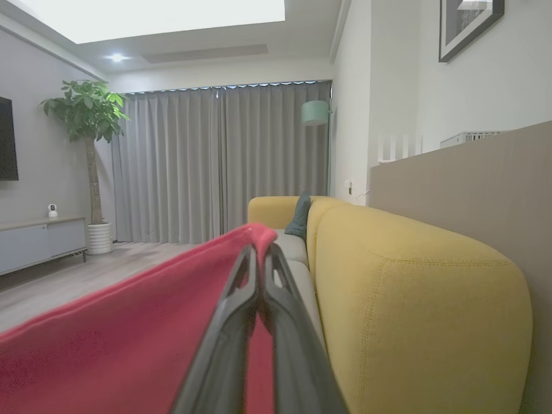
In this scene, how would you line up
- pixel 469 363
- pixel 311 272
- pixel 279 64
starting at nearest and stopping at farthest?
pixel 469 363 → pixel 311 272 → pixel 279 64

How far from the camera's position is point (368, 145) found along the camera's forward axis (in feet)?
5.892

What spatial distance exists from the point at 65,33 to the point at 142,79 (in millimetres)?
1058

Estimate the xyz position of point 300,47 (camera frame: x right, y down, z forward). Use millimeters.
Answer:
(282, -1877, 3498)

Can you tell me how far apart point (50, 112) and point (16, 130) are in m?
0.474

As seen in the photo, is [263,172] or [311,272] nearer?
[311,272]

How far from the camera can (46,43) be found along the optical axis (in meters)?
2.861

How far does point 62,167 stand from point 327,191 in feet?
10.361

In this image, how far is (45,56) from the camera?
2.877 m

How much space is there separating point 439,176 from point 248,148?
3154 mm

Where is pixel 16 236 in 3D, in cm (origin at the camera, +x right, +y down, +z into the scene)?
(-209.4, 22.7, 210.4)

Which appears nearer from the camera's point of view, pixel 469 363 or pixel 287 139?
pixel 469 363

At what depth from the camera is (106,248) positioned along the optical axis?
10.667 ft

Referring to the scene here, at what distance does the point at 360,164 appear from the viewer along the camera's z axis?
78.43 inches

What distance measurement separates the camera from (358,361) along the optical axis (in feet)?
1.702

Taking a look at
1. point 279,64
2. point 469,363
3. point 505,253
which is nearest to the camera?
point 469,363

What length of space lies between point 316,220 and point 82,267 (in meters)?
2.479

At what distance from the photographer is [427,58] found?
1.627 metres

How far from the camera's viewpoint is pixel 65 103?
9.581 feet

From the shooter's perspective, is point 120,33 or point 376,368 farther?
point 120,33

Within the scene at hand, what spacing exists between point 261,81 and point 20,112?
8.655 ft

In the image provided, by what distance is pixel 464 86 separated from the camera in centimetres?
126.5

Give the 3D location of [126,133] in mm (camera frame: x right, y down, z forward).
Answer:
(-2098, -1037, 3921)
